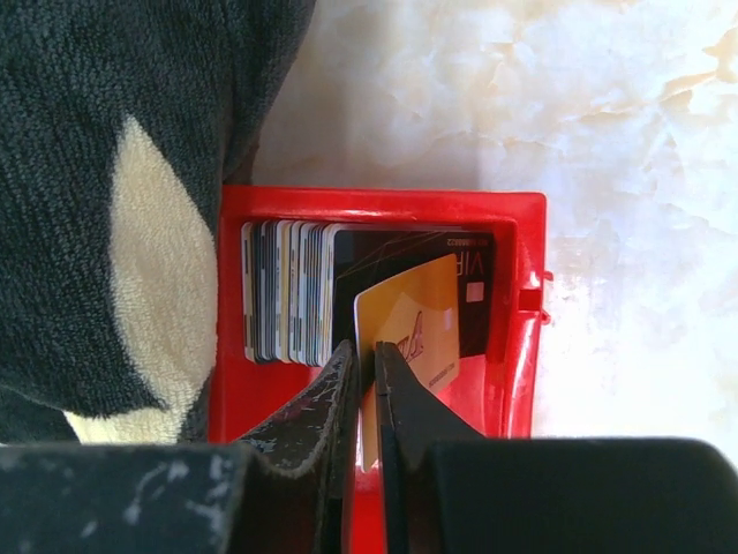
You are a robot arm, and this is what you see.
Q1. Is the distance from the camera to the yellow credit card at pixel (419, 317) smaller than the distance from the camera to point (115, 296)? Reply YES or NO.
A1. NO

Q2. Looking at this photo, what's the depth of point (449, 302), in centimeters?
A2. 19.0 cm

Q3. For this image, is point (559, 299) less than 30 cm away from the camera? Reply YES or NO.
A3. YES

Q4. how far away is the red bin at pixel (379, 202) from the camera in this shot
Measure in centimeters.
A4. 17.2 cm

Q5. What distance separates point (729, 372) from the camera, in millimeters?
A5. 226 mm

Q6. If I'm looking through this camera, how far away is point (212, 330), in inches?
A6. 6.3 in

